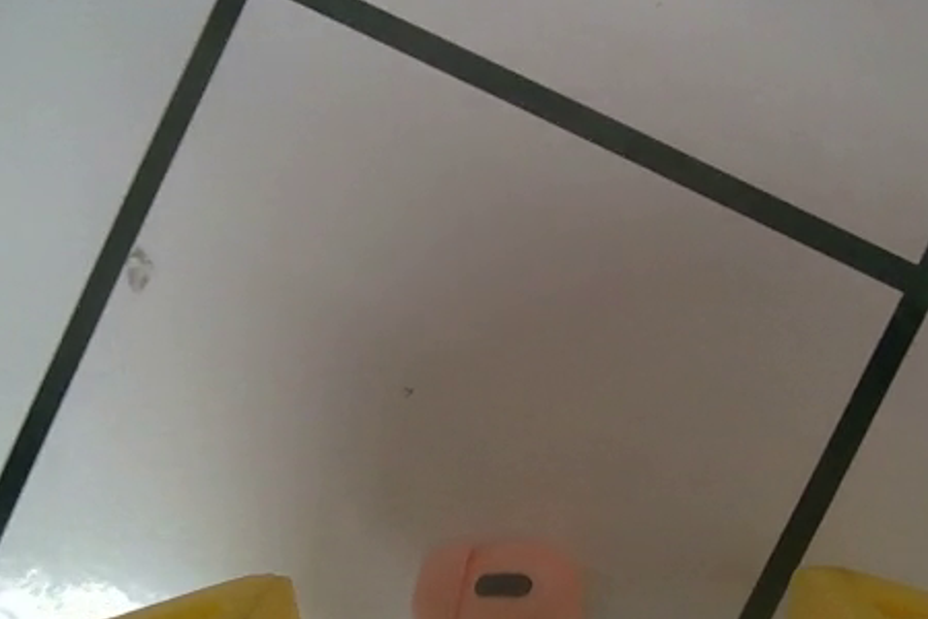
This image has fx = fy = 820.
Prompt: In the camera frame, which vertical direction should the end effector take to reach the white tile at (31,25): down or up?
Response: up

Prompt: OK, so which way does the white tile need to be slid to line up with the gripper, left or right in this view?
Response: right

Prompt: The coral-pink earbud is where the white tile has to end up. Which way does it move, left or right?
Response: right

